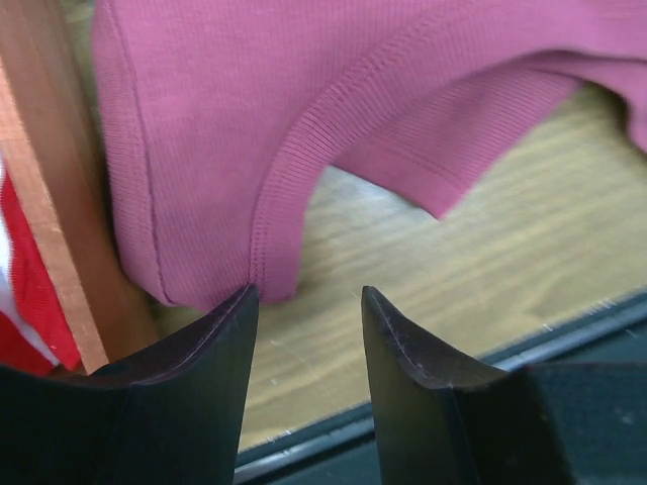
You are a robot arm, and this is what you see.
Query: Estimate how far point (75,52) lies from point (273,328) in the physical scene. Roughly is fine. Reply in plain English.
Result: Going straight from point (273,328) to point (75,52) covers 127 mm.
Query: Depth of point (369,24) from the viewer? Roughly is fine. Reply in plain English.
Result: Point (369,24) lies at roughly 106 mm from the camera.
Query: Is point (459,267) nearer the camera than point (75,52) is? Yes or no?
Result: no
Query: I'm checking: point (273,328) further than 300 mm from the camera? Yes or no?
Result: no
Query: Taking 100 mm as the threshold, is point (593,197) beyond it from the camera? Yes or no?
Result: yes
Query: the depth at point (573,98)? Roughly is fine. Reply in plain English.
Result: Point (573,98) sits 172 mm from the camera.
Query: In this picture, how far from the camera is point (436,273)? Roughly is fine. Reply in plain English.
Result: The distance from the camera to point (436,273) is 187 mm.
